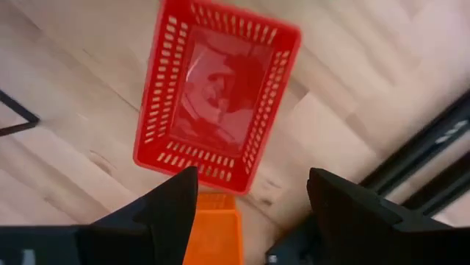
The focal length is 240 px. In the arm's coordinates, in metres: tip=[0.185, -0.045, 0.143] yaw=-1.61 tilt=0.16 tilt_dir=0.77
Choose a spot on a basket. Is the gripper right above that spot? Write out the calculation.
Basket: at (217, 96)
Where the gripper would land: (258, 120)
Offset right in the picture ~ -0.045 m
Offset up in the picture ~ 0.020 m
Picture right, in the arm's axes = (cos(yaw), sin(yaw)) = (cos(-1.61), sin(-1.61)) = (-0.039, -0.999)
Picture up, in the arm's axes = (-sin(yaw), cos(yaw)) = (0.999, -0.039)
Move = offset right * picture right + offset up * picture up = -0.045 * (-0.039, -0.999) + 0.020 * (0.999, -0.039) = (0.022, 0.044) m
Target = tip + move = (0.185, -0.045) + (0.022, 0.044) = (0.207, -0.001) m
Length of the move = sqrt(0.022**2 + 0.044**2) = 0.049 m
Lined up (within 0.02 m)? 0.049 >= 0.02, so no
